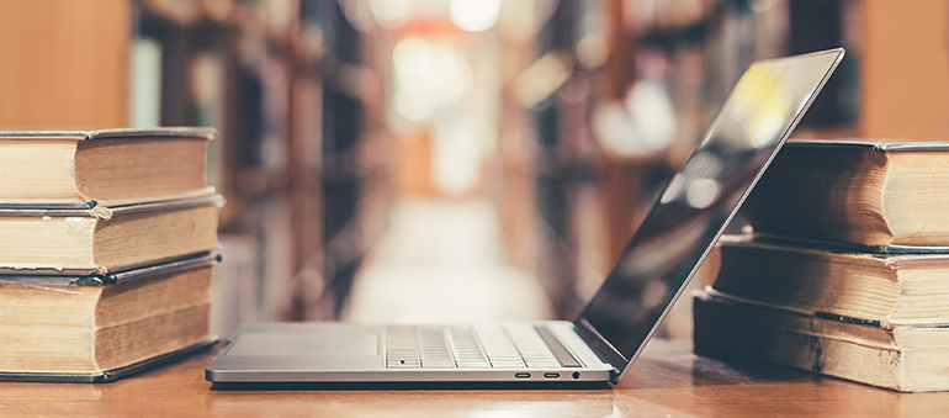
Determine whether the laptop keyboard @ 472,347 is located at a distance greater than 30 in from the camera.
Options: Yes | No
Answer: No
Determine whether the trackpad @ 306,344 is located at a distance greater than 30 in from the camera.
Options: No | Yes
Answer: No
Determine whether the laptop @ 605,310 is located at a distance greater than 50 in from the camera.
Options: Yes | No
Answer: No
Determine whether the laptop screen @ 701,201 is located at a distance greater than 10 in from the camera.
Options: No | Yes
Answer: Yes
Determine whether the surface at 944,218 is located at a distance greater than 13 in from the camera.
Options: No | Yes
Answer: Yes
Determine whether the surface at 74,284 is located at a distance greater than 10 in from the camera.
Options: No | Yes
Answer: Yes
